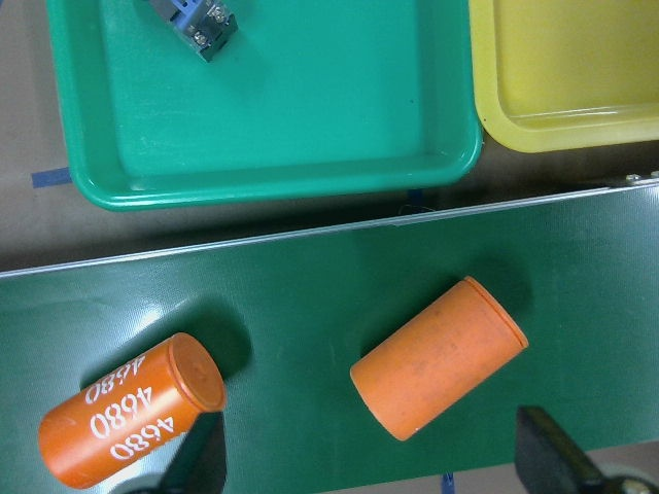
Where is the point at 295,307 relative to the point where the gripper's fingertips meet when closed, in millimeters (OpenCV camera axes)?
(-32, -25, 102)

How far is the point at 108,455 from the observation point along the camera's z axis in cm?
24.0

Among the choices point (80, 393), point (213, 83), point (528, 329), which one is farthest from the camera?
point (213, 83)

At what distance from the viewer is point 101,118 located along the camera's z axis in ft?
0.979

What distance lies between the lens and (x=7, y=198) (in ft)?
1.027

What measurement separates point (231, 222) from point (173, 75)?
10.0 centimetres

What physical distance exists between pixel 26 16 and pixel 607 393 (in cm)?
41.8

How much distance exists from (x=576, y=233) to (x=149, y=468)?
0.893 ft

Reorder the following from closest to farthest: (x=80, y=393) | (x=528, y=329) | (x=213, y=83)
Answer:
(x=80, y=393) < (x=528, y=329) < (x=213, y=83)

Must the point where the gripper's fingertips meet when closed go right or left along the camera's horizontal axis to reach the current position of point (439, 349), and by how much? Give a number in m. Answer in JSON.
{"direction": "right", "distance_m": 0.042}

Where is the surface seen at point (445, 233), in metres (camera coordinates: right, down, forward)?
(0.062, -0.008, 0.260)

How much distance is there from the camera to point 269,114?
31.0 cm

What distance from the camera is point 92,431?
237 mm

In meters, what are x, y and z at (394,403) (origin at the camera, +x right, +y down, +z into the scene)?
(0.032, 0.079, 0.242)

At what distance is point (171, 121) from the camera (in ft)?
1.011

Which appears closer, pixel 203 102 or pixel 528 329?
pixel 528 329

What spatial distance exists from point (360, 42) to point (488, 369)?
0.696 feet

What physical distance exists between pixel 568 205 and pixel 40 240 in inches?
12.90

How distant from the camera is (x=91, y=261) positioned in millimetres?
256

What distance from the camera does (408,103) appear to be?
0.313 meters

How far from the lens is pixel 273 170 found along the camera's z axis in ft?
1.016

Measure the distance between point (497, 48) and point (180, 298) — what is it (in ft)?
0.820

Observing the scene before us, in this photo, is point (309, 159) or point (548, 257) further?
point (309, 159)

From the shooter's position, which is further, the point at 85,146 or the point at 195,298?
the point at 85,146

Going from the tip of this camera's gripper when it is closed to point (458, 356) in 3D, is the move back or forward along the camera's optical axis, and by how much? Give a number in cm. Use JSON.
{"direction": "forward", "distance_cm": 8.1}

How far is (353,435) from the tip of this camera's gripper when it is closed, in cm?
12.4

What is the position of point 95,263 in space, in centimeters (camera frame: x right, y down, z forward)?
(-12.6, 0.9, 25.5)
